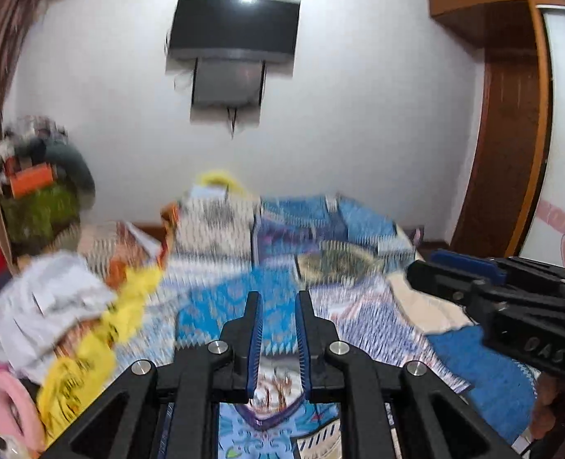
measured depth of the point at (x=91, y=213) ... 140.5 cm.
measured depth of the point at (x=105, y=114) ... 117.7 cm.
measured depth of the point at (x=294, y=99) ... 140.6 cm.
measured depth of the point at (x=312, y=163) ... 160.9 cm.
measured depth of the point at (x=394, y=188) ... 181.0 cm.
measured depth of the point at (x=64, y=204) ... 112.6 cm.
